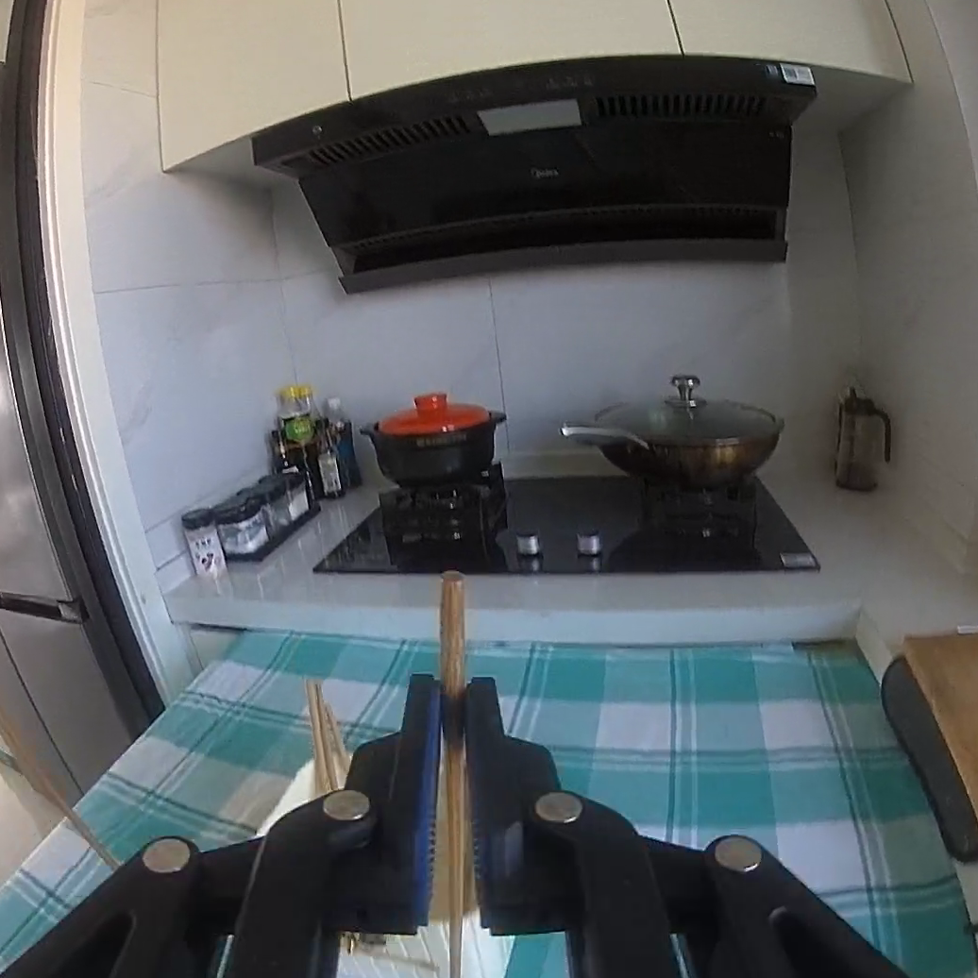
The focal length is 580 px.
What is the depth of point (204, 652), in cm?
92.0
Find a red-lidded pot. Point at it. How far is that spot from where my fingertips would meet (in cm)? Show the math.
Where the fingertips would meet: at (452, 696), depth ~ 12.9 cm
Red-lidded pot: at (436, 442), depth ~ 90.9 cm
Ahead = object depth - fingertip depth = 90.9 - 12.9 = 78.0 cm
Right of the fingertips ~ -1.9 cm
Down from the fingertips ~ -18.6 cm
Straight-line distance = sqrt(ahead**2 + right**2 + down**2) = sqrt(78.0**2 + (-1.9)**2 + (-18.6)**2) = 80.2 cm
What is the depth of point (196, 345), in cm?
95.2
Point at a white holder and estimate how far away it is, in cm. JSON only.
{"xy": [479, 970], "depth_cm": 29.4}
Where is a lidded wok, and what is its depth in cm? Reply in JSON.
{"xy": [686, 442], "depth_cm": 74.2}
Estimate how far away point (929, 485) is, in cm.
69.4
